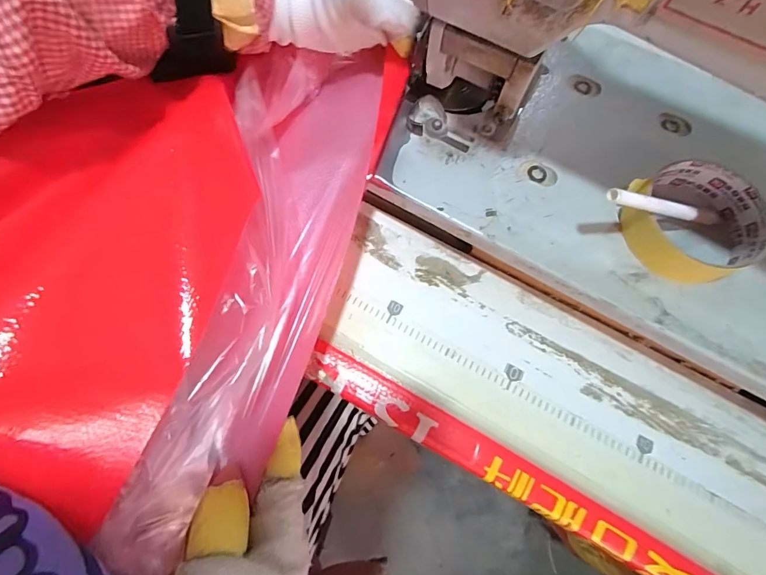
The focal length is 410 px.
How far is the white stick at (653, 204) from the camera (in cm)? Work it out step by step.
Endpoints: (607, 194), (699, 216)
Real size ≈ 5.9 cm
Size in pixels = √((699 - 607)² + (216 - 194)²) = 95 px
Depth = focal length × real size / size in pixels = 410 × 5.9 / 95 = 25.5 cm
